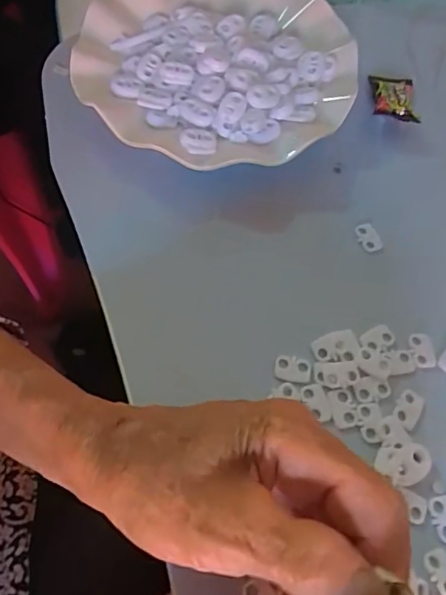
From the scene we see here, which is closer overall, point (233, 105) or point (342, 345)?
point (342, 345)

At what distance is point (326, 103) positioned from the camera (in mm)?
319

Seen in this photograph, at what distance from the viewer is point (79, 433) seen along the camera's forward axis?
204mm

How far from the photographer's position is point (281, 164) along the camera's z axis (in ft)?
0.962

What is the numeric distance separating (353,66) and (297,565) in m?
0.294

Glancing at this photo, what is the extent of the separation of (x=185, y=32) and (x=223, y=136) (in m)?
0.093

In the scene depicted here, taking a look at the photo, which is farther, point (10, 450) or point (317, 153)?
point (317, 153)

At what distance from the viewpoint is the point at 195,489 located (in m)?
0.178

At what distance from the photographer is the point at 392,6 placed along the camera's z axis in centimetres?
39.0

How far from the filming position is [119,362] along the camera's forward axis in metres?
0.272

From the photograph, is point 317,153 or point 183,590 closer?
point 183,590

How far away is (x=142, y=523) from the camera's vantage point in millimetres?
180

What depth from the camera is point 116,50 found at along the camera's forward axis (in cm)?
33.1

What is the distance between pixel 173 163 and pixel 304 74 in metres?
0.111

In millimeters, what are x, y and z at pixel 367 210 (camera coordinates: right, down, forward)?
(90, -55, 317)

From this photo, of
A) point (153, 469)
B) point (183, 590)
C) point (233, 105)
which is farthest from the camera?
point (233, 105)

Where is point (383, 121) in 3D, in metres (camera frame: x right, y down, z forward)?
(0.108, -0.118, 0.332)

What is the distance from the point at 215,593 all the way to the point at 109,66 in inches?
11.59

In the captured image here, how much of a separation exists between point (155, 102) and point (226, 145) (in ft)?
0.179

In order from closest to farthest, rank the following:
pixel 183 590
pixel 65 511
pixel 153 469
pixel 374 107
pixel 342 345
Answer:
pixel 153 469 < pixel 183 590 < pixel 342 345 < pixel 374 107 < pixel 65 511

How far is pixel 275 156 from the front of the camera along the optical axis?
0.969ft

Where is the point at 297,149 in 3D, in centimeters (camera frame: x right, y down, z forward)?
(4.4, -8.8, 29.6)

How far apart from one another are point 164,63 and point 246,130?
7.6 cm
